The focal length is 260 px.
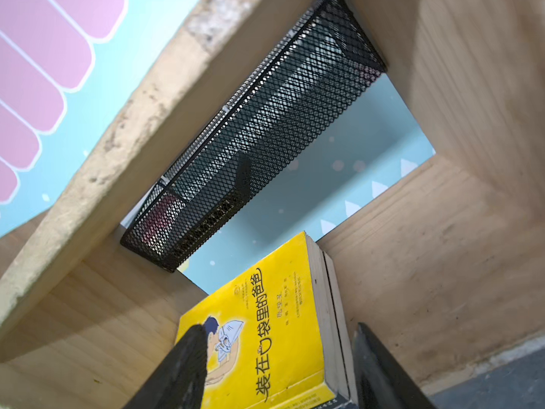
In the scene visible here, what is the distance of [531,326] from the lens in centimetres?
13.8

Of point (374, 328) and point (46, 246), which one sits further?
point (374, 328)

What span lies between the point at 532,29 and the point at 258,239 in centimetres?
50.1

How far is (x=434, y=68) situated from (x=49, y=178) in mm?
679

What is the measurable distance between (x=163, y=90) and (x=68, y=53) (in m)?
0.49

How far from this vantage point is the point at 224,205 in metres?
0.32

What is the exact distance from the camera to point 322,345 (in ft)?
0.58

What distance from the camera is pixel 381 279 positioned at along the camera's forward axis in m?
0.23

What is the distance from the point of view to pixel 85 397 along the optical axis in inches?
9.41

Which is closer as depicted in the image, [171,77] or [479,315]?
[171,77]

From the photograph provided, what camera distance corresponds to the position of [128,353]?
0.28 meters

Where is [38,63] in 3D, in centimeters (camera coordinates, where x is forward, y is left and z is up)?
(44.1, 40.1, 22.7)

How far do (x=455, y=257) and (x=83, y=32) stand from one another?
58.0cm

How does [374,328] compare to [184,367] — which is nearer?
[184,367]

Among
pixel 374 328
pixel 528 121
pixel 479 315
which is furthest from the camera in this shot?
pixel 374 328

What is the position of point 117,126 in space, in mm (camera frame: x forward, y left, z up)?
(101, 61, 29)

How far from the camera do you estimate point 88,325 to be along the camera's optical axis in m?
0.27

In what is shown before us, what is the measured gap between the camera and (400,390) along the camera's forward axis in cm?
6.6

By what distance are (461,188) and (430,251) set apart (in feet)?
0.23

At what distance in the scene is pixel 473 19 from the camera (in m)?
0.10

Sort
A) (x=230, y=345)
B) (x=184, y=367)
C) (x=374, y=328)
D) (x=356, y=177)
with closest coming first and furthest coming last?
(x=184, y=367), (x=374, y=328), (x=230, y=345), (x=356, y=177)

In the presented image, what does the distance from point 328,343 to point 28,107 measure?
2.056ft

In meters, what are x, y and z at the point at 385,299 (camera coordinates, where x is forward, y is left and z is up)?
(0.216, -0.096, -0.075)
